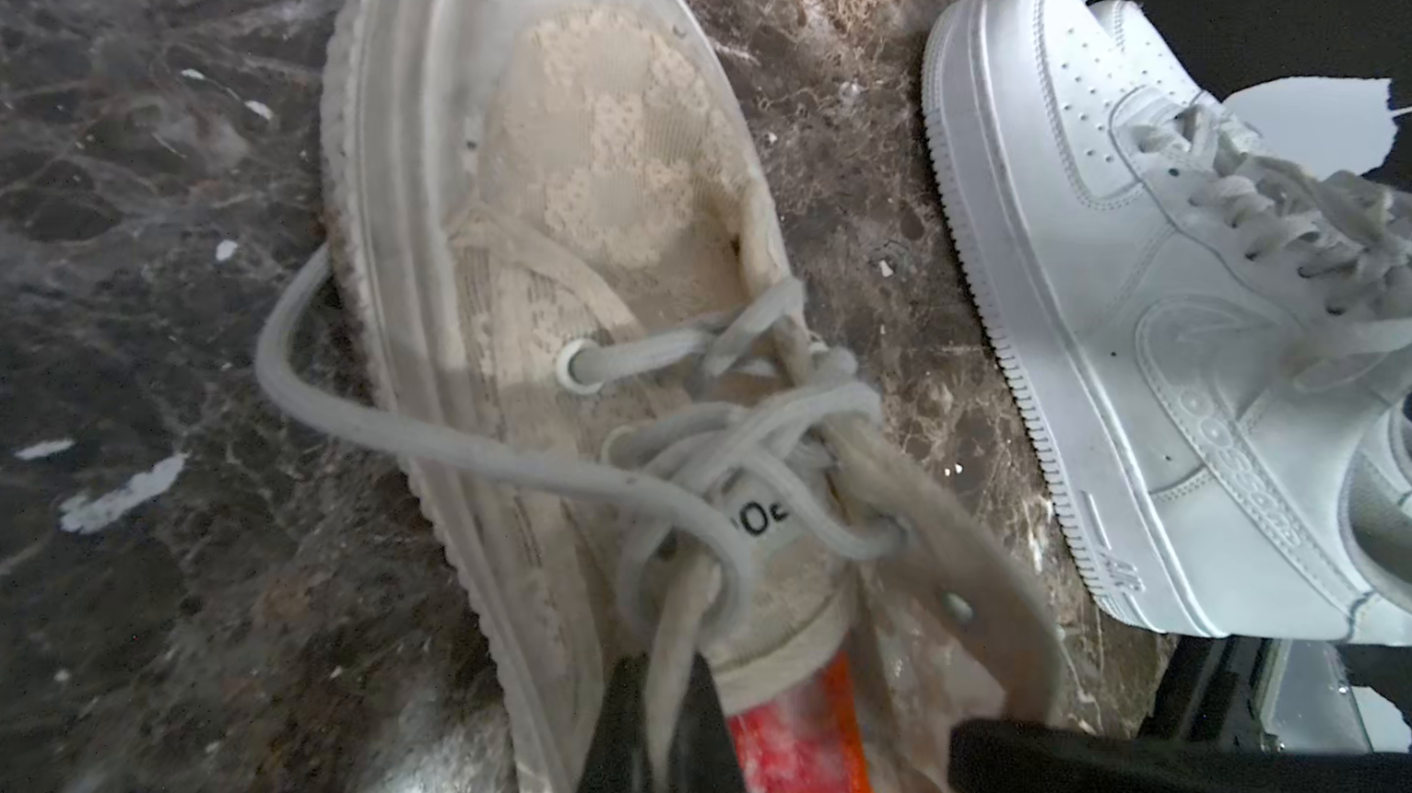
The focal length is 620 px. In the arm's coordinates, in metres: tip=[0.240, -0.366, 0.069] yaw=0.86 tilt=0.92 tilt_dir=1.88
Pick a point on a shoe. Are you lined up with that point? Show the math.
Shoe: at (1223, 308)
Where the gripper would land if lowered straight down: (506, 631)
Offset right in the image ≈ 0.235 m
Offset up in the image ≈ 0.090 m
Image right, in the arm's axes = (cos(yaw), sin(yaw)) = (cos(0.86), sin(0.86)) = (0.652, 0.758)
Image up, in the arm's axes = (-sin(yaw), cos(yaw)) = (-0.758, 0.652)
Move = offset right · image right + offset up · image up = 0.235 · (0.652, 0.758) + 0.090 · (-0.758, 0.652) = (0.085, 0.237) m
Target = tip + move = (0.240, -0.366) + (0.085, 0.237) = (0.325, -0.129) m
Length of the move = √(0.085² + 0.237²) = 0.252 m
Lined up (within 0.02 m)? 0.252 ≥ 0.02, so no
